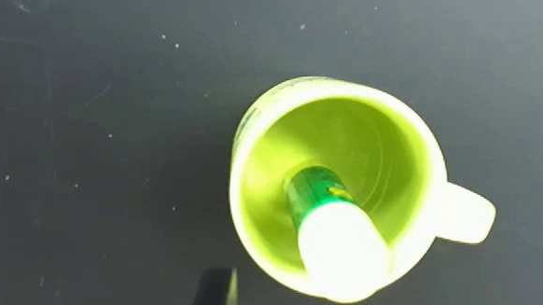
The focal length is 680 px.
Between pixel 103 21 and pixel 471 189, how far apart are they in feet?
0.695

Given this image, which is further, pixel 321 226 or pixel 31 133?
pixel 31 133

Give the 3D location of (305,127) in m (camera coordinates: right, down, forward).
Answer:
(0.018, -0.012, 0.351)

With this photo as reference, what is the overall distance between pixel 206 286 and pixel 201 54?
8.93 inches

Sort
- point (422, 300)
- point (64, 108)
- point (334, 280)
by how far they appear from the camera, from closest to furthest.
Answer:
1. point (334, 280)
2. point (64, 108)
3. point (422, 300)

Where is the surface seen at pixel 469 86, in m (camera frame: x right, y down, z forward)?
(0.105, -0.035, 0.363)

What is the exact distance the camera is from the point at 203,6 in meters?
0.350

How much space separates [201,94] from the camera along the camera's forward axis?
0.357 metres

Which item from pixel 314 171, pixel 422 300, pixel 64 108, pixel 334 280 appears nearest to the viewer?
pixel 334 280

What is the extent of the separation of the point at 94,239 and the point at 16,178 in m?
0.050

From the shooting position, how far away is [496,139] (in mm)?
369

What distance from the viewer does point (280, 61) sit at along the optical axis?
356 millimetres

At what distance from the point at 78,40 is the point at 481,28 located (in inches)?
8.06

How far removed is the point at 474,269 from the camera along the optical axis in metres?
0.380

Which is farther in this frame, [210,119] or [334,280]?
[210,119]

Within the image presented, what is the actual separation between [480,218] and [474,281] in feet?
0.330

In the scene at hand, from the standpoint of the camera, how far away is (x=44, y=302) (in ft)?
1.210

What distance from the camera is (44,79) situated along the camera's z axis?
1.152 ft

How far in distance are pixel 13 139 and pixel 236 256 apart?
0.424 feet

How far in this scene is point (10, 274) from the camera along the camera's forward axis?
0.365 m

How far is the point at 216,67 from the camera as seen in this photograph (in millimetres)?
355

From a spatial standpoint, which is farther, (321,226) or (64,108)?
(64,108)

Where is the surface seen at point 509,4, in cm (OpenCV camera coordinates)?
(12.3, -7.6, 35.8)
